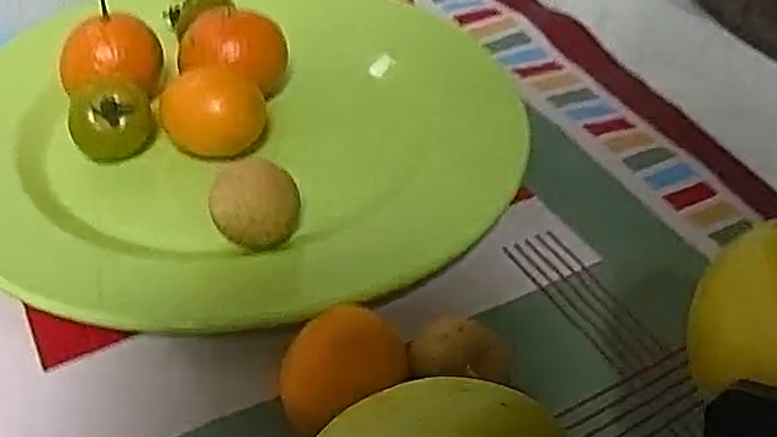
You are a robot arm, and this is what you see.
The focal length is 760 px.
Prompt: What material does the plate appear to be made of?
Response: The plate appears to be made of smooth, slightly glossy plastic.

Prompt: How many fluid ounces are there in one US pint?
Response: There are 16 US fluid ounces in one US pint.

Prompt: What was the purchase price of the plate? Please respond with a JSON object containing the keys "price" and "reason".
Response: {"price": null, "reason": "The purchase price cannot be determined from the photo."}

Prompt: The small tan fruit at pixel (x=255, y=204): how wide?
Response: 1.1 inches

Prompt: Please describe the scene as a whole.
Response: A light green plate holds several small round fruits in orange, green and tan. More fruits, including orange, tan and yellow-green ones, lie beside it on a cloth patterned with stripes and coloured blocks. A dark object is partly visible at the lower right edge.

